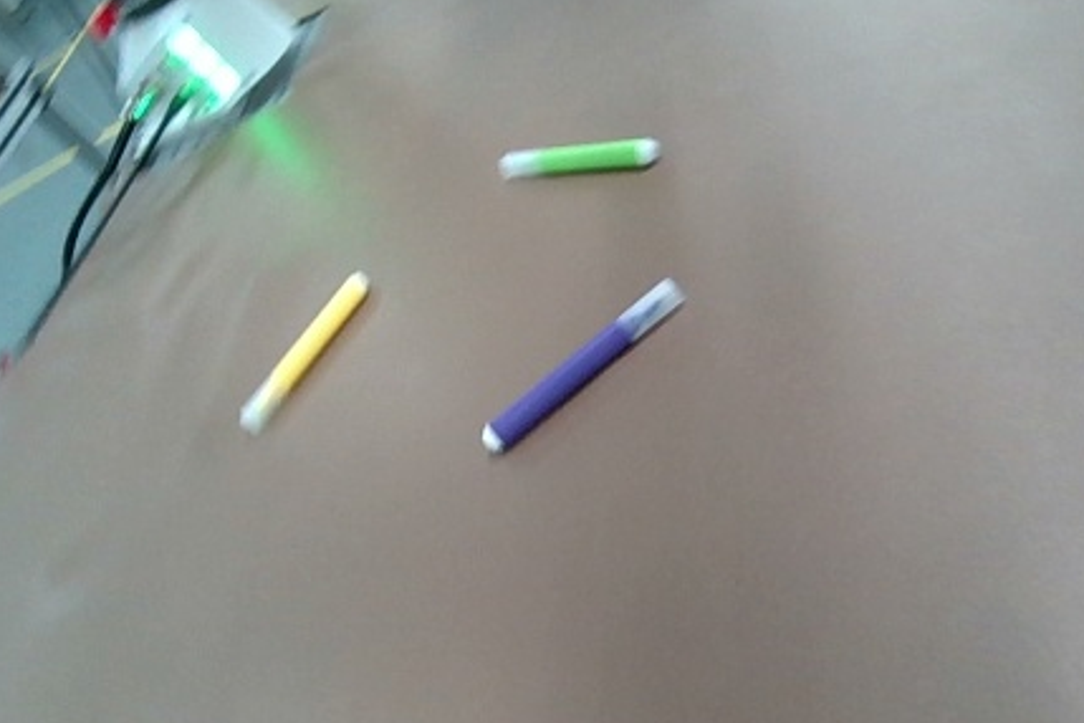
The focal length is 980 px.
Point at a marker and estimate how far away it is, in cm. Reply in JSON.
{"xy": [665, 297], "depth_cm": 53.1}
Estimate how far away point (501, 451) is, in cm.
53.3
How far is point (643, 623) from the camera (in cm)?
42.5
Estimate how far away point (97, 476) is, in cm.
74.6
